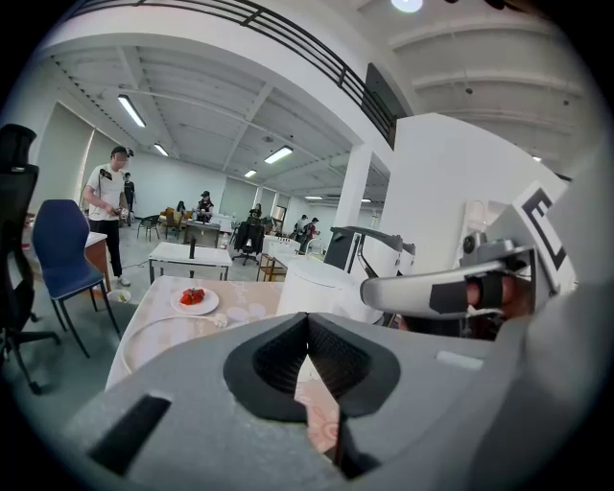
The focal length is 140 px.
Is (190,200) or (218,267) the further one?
(190,200)

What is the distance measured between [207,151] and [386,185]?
5.409m

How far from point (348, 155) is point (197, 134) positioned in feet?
12.284

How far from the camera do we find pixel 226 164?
13.459 feet

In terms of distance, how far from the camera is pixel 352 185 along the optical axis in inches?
76.72

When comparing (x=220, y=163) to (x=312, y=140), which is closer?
(x=312, y=140)

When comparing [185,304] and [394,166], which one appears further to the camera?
[394,166]

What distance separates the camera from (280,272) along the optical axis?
6.535 feet

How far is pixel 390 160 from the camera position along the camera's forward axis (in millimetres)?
2358

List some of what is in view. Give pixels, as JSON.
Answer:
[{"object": "kettle", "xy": [321, 287]}]

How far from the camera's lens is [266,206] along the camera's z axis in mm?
4704

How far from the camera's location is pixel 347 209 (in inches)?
77.50

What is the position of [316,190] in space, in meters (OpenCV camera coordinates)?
(0.297, -1.807, 4.816)

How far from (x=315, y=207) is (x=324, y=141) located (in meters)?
2.832

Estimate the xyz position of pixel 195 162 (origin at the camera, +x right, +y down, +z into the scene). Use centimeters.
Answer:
(-399.4, -286.3, 401.0)

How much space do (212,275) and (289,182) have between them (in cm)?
368.3

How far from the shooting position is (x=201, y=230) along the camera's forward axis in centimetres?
291.9

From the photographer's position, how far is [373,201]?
4756 millimetres
